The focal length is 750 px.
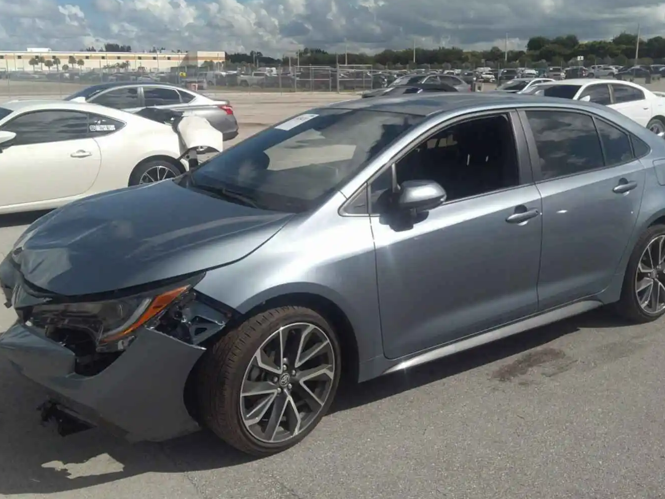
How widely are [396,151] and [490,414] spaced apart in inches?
58.3

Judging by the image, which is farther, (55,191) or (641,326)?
(55,191)

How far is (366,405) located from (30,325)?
175cm

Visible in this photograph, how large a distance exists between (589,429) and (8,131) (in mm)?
6916

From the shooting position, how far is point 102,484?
3425 mm

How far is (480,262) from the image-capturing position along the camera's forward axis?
4.12 m

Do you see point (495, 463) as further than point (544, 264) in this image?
No

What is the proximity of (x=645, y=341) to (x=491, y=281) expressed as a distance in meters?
1.49

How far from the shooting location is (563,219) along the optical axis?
4.50 metres

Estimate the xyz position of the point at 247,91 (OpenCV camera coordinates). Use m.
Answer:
(-5.88, -10.99, 52.29)

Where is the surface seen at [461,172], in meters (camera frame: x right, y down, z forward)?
(0.75, -0.44, 4.30)

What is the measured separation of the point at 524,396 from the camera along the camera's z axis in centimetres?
420

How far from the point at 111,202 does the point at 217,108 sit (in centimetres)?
1200

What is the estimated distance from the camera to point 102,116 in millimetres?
8973

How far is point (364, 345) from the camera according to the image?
378 centimetres

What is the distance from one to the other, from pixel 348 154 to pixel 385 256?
0.73 metres

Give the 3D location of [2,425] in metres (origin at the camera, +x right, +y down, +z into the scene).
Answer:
(-1.67, 0.89, 3.94)

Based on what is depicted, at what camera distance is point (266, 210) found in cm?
385

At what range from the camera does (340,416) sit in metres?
4.01

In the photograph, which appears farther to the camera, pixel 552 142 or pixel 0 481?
pixel 552 142

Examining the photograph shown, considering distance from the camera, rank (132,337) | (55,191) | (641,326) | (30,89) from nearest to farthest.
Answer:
(132,337)
(641,326)
(55,191)
(30,89)

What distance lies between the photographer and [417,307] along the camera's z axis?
12.8ft

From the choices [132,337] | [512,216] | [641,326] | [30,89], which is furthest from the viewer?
[30,89]
